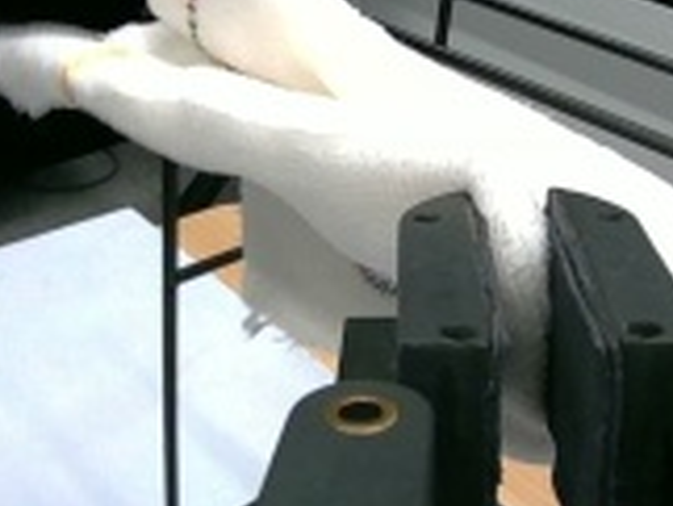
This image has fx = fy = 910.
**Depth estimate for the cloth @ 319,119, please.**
about 0.13m

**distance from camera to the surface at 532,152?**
about 0.12m

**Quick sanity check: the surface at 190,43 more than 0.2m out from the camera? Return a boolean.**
false

